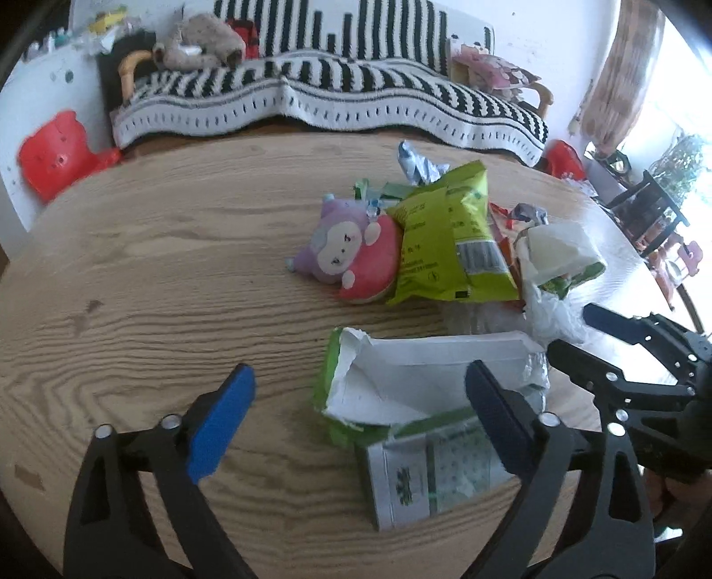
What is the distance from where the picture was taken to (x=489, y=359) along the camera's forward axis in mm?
126

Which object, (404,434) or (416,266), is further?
(416,266)

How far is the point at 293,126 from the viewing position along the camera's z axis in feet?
2.29

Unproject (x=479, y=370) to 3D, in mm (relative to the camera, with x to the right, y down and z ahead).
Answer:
(48, 32, 97)

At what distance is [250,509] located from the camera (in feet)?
0.33

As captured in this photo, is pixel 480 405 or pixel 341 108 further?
pixel 341 108

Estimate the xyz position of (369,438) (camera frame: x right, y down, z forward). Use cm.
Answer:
(0.5, 6.5, 10.7)

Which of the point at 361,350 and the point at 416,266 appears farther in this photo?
the point at 416,266

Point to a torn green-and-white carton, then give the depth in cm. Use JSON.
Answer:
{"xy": [401, 383], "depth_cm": 12.3}

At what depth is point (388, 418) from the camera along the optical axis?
0.12m

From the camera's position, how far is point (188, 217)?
0.22m

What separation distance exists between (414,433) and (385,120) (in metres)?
0.86

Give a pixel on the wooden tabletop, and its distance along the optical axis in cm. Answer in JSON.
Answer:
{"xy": [178, 267], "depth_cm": 18.6}

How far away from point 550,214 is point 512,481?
37.8cm

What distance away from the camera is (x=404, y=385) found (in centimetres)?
12.3

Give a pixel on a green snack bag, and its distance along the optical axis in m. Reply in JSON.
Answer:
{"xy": [450, 231], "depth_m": 0.142}

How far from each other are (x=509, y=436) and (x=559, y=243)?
5.19 inches

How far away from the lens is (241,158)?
29.4 cm

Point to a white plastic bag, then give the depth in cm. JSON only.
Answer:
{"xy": [556, 262], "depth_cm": 13.6}

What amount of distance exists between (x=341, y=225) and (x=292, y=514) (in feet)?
0.58

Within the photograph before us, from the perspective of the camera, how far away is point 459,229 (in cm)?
14.0
